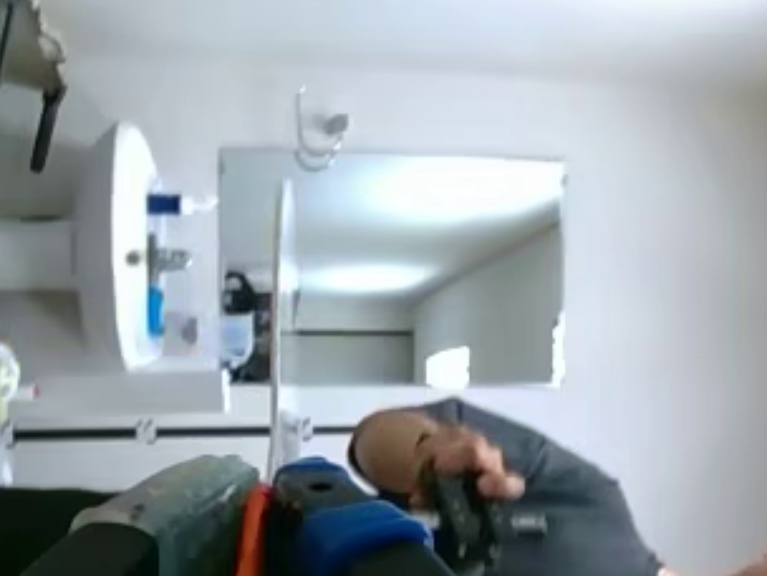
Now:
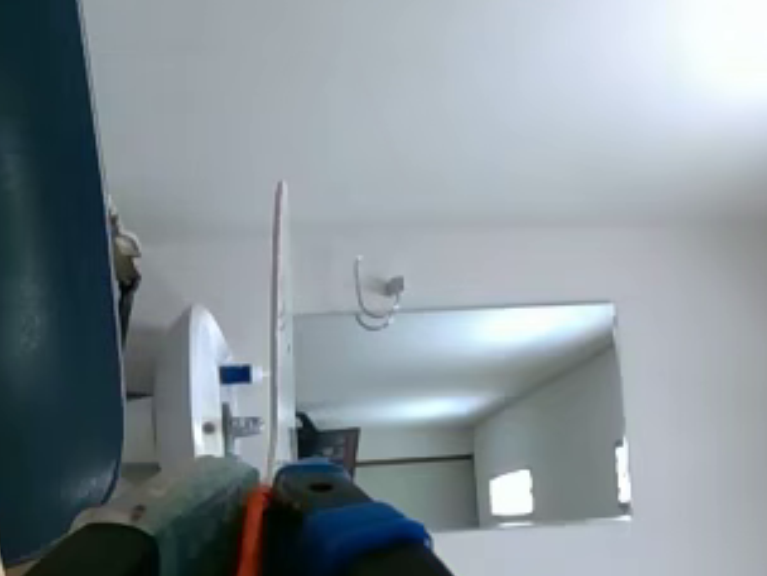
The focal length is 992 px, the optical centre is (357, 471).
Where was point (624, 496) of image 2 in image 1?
[558, 372]
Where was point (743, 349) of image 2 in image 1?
[688, 223]
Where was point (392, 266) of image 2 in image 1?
[335, 103]
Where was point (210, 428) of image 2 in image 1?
[133, 258]
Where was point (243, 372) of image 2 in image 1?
[172, 203]
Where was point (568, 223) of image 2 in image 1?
[524, 74]
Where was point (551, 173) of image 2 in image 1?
[509, 12]
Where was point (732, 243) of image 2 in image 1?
[689, 111]
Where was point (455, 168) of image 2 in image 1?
out of view
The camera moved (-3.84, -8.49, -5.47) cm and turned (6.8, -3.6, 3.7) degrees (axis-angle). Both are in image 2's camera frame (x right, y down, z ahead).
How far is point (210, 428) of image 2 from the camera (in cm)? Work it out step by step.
Same point in image 1: (133, 258)
Lens distortion: small
Corrected for the turn = (133, 258) rotated by (-6.8, 3.6, -3.7) degrees = (192, 393)
Parallax in y = 393 − 428 = -35 px
Pixels from centre = 393 − 471 = -78 px
Depth = (focal length × move down − pixels from centre × move ahead) / parallax = (992 × (-8.49) − (-78) × (-5.47)) / (-35) = (-8422.08 − 426.66) / (-35) = -8848.74 / (-35) = 252.8 cm
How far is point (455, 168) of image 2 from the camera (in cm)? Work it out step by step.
Same point in image 1: out of view, so can't triangulate
Depth ≈ 241.0 cm
